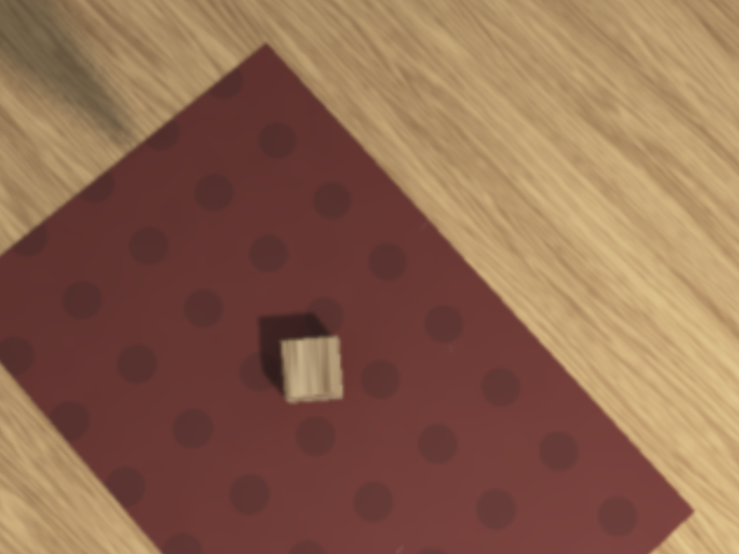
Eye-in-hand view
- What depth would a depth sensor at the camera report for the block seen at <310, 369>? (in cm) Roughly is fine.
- 42cm
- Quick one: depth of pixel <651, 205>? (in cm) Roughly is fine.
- 48cm
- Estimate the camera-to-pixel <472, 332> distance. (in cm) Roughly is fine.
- 46cm
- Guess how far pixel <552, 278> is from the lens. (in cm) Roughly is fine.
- 47cm
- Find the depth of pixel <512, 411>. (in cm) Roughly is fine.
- 45cm
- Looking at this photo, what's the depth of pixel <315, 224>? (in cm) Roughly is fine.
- 47cm
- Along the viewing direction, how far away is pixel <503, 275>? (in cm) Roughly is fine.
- 47cm
